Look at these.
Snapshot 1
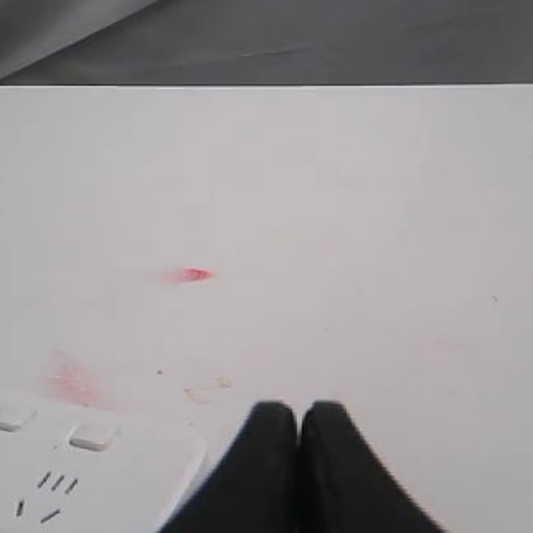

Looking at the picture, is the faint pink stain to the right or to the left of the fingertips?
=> left
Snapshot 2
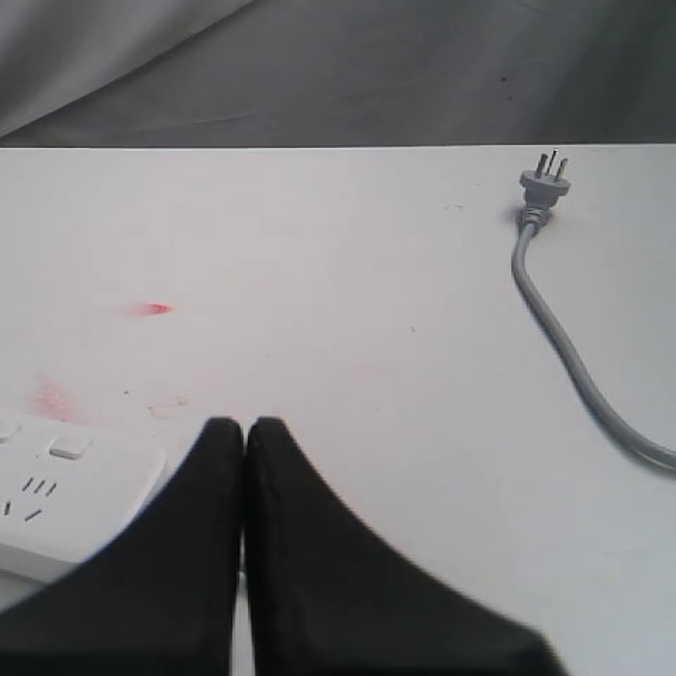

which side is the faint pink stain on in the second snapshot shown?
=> left
